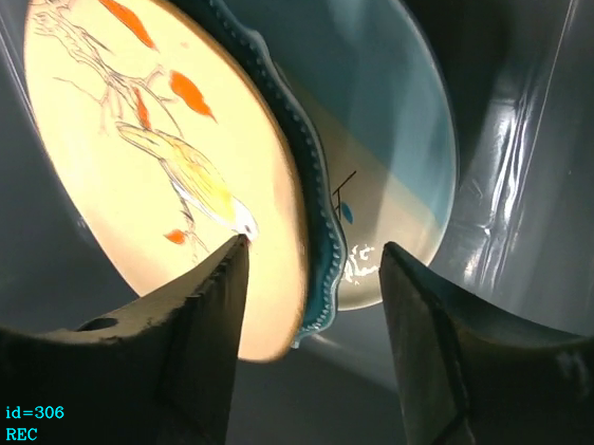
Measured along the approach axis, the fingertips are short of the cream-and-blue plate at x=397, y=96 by 56 millimetres.
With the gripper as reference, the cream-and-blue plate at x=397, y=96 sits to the right.
